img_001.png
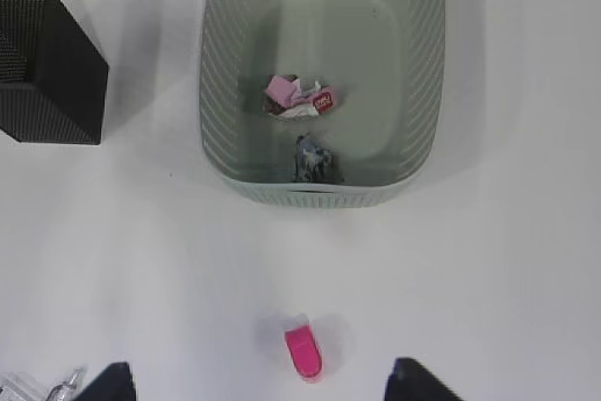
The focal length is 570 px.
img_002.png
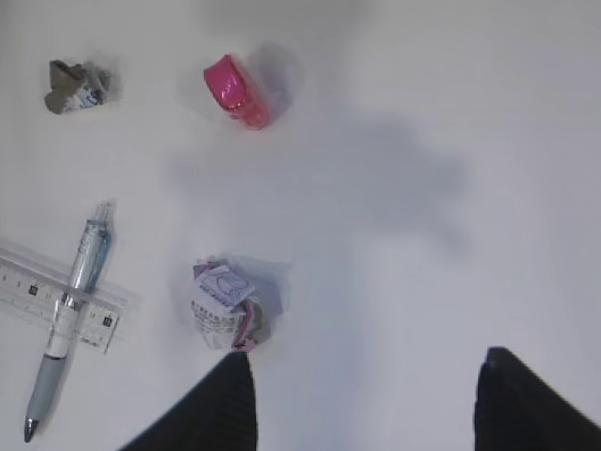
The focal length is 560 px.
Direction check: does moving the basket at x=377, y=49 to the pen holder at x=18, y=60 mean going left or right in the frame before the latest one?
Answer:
left
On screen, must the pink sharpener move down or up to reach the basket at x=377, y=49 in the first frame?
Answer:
up
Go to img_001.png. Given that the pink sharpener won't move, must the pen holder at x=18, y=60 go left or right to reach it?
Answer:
right
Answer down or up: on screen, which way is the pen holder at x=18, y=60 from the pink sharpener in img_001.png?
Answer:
up
